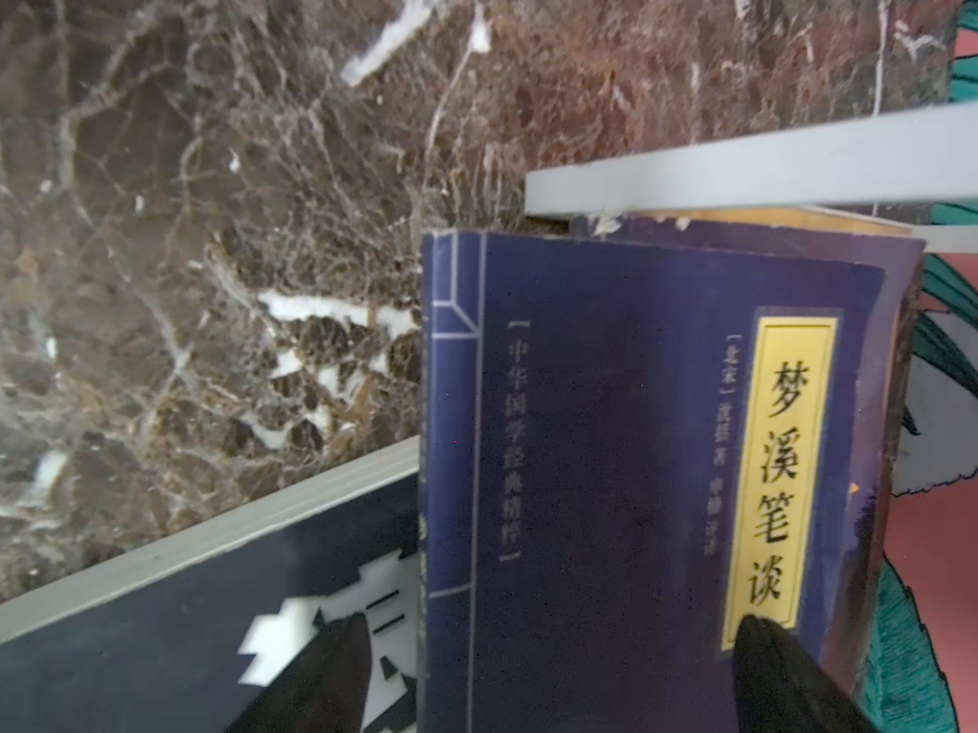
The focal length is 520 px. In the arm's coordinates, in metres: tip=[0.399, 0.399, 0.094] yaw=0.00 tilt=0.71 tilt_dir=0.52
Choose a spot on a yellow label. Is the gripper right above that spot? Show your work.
Yellow label: pixel (780, 482)
Where the gripper would land: (496, 608)
Offset right in the picture: about 0.088 m
Offset up in the picture: about 0.009 m
Picture right, in the arm's axes = (cos(yaw), sin(yaw)) = (cos(0.00), sin(0.00)) = (1.000, 0.000)
Picture up, in the arm's axes = (-sin(yaw), cos(yaw)) = (0.000, 1.000)
Move = offset right * picture right + offset up * picture up = 0.088 * (1.000, 0.000) + 0.009 * (0.000, 1.000) = (0.088, 0.009) m
Target = tip + move = (0.399, 0.399) + (0.088, 0.009) = (0.487, 0.408) m
Distance to move = sqrt(0.088^2 + 0.009^2) = 0.088 m
Lined up (within 0.02 m)? 0.088 >= 0.02, so no
